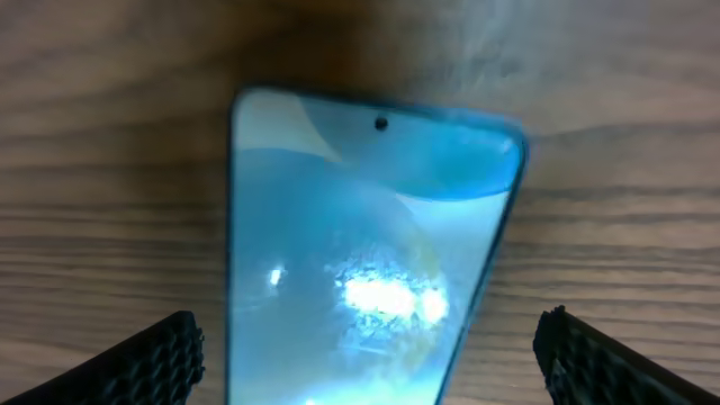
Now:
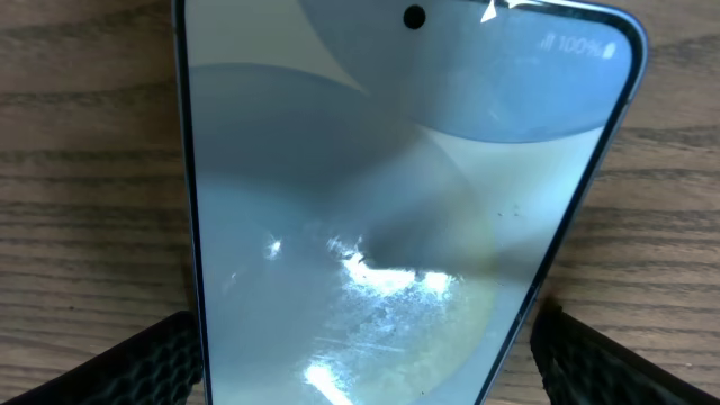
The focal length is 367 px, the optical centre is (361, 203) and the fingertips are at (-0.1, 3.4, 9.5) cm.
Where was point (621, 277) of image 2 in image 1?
[544, 293]
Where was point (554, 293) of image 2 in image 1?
[491, 306]
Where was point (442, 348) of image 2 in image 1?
[408, 348]
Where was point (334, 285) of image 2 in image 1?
[328, 300]
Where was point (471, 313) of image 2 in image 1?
[429, 321]
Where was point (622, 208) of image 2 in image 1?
[536, 243]
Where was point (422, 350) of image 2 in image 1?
[393, 350]
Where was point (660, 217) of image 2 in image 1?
[566, 250]
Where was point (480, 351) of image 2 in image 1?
[437, 352]
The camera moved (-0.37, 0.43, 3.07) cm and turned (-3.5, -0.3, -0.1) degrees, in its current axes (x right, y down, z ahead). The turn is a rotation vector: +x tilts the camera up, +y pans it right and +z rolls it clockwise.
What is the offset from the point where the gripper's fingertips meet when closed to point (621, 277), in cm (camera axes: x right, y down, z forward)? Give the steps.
Same point in image 1: (544, 293)
Lens distortion: small
Corrected for the turn = (544, 293) rotated by (3.5, 0.3, 0.1) degrees = (544, 270)
Shift in x = 544 - 621 = -77 px
Pixels from centre = 544 - 361 = 183 px
Depth = (focal length × move right - pixels from centre × move ahead) / shift = (367 × (-0.37) - 183 × 3.07) / (-77) = (-135.79 - 561.81) / (-77) = -697.6 / (-77) = 9.1 cm
Right of the camera = (x - centre x) × depth / focal length = (621 - 361) × 9.1 / 367 = 6.4 cm
Down from the camera = (y - centre y) × depth / focal length = (277 - 203) × 9.1 / 367 = 1.8 cm
Offset = (right, down, depth) - fingertips = (6.4, 1.8, 9.1) - (-0.1, 3.4, 9.5) = (6.5, -1.6, -0.4) cm
If I closed now, would that point be between the fingertips? no
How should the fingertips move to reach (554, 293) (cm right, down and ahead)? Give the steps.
Same point in image 1: (491, 306)
Lens distortion: small
Corrected for the turn = (491, 306) rotated by (3.5, 0.3, 0.1) degrees = (491, 283)
Shift in x = 491 - 554 = -63 px
Pixels from centre = 491 - 361 = 130 px
Depth = (focal length × move right - pixels from centre × move ahead) / shift = (367 × (-0.37) - 130 × 3.07) / (-63) = (-135.79 - 399.1) / (-63) = -534.89 / (-63) = 8.5 cm
Right of the camera = (x - centre x) × depth / focal length = (554 - 361) × 8.5 / 367 = 4.5 cm
Down from the camera = (y - centre y) × depth / focal length = (293 - 203) × 8.5 / 367 = 2.1 cm
Offset = (right, down, depth) - fingertips = (4.5, 2.1, 8.5) - (-0.1, 3.4, 9.5) = (4.6, -1.3, -1.0) cm
If I closed now, would that point be between the fingertips? maybe
